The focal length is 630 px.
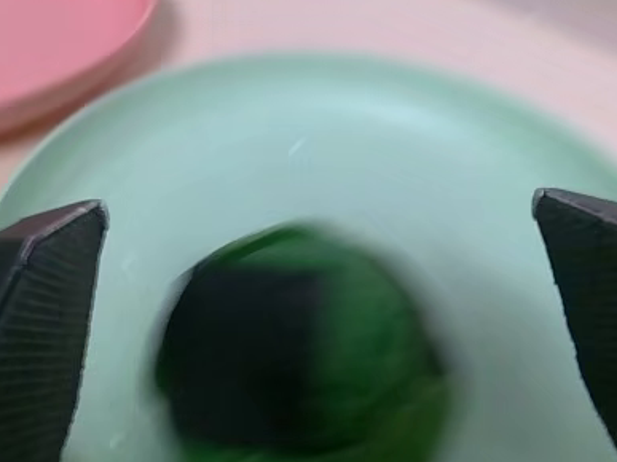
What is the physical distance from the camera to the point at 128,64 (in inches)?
10.11

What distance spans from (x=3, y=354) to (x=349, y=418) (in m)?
0.059

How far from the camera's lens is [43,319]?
0.074 m

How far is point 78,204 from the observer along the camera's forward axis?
0.091 metres

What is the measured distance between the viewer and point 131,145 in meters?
0.209

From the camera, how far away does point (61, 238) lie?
80 millimetres

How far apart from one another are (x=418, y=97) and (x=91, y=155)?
0.401 feet

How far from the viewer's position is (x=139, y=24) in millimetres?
245

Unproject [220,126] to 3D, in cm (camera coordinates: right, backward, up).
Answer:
(-3.2, -22.5, 3.8)

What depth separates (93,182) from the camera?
0.195 meters

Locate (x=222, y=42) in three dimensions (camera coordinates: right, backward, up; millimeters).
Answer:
(-40, -284, 88)

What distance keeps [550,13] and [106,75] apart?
0.249 metres

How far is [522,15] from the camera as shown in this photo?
34.4cm

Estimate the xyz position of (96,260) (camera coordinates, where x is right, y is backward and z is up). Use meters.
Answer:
(-0.032, -0.093, -0.004)

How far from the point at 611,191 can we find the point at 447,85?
0.069 m

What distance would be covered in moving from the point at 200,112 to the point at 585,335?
16.5 cm

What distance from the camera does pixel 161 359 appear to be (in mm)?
120

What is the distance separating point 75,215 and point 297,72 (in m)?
0.169
